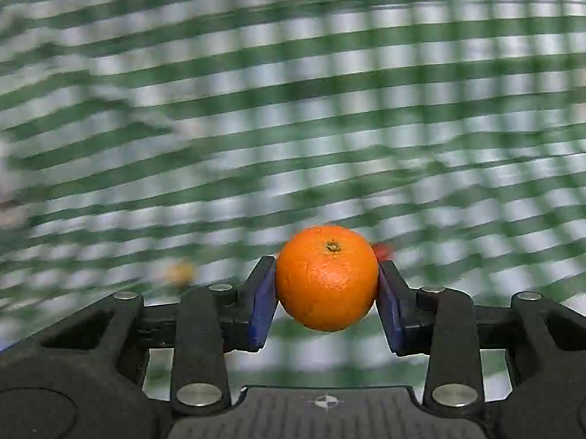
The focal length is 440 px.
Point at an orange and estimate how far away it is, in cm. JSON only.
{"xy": [326, 269], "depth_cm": 12.8}
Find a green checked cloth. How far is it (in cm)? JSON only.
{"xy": [484, 73], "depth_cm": 58.7}
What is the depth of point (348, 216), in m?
0.526
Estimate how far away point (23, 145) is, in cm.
58.3
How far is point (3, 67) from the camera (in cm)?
56.2
